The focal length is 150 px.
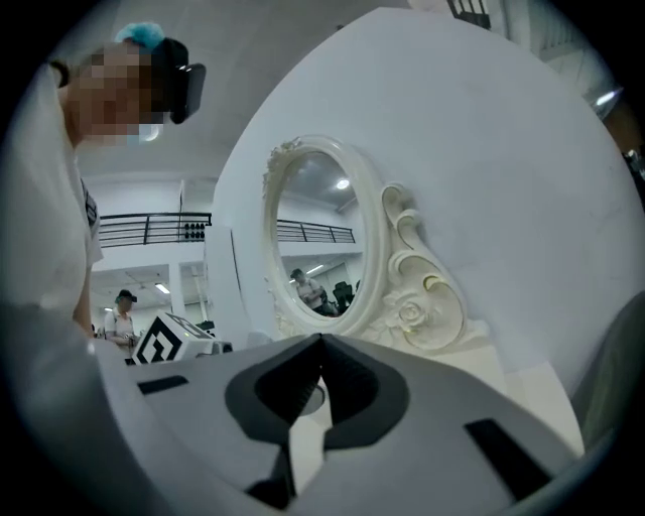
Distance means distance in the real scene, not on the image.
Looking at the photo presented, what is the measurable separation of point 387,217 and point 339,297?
0.819ft

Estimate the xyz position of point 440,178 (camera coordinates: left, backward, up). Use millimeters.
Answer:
(-207, -213, 143)

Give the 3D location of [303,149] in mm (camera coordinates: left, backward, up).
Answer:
(67, -425, 353)

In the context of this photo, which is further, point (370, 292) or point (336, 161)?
point (336, 161)

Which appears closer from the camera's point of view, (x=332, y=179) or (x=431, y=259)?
(x=431, y=259)

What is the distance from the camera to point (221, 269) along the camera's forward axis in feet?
3.819

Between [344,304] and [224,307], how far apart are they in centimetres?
113.5

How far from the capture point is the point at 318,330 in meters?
0.413

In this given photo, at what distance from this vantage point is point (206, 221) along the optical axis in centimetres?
318.9

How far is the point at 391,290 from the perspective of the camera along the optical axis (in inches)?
10.86

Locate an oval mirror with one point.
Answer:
(324, 237)

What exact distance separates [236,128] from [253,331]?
14.031ft

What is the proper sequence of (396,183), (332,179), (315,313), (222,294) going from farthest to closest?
(222,294) > (315,313) > (332,179) > (396,183)

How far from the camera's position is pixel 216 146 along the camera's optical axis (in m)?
2.794

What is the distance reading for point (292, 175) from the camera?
535 millimetres

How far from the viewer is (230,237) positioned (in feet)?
4.309

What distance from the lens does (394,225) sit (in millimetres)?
259

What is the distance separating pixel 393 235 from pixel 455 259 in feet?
0.387
